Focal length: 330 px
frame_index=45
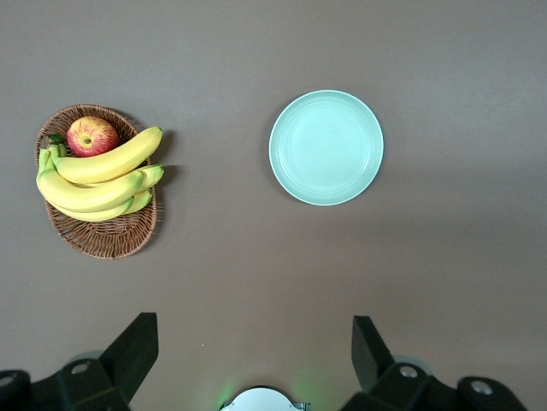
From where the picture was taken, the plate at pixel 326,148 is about 59.6 centimeters away.
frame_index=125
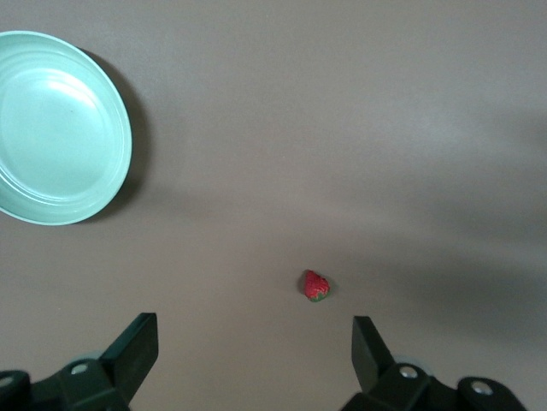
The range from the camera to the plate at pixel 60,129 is 36.4 centimeters.
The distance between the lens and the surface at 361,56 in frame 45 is 56.3 centimeters.
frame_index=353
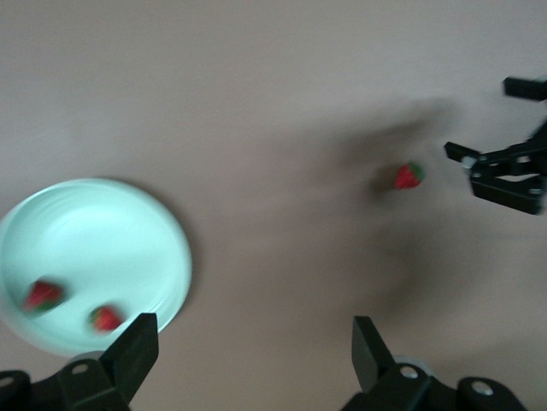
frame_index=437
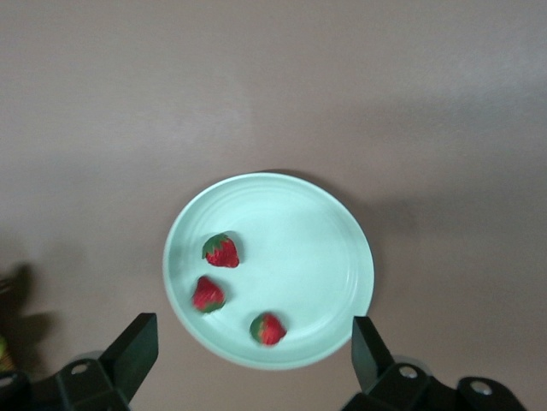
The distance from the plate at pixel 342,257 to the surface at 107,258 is 24.8 centimeters.
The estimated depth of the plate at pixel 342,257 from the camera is 31.5 centimeters.
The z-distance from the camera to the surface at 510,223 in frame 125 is 39.6 centimeters.
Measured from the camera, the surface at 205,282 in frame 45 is 66.5 centimeters away.
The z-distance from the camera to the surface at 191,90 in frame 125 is 35.9 centimeters.
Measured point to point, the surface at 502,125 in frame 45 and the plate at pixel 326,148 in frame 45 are 31.6 centimeters apart.
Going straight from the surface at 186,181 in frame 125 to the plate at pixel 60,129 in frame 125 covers 14.9 centimeters.
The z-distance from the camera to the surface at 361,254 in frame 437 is 30.0 centimeters.
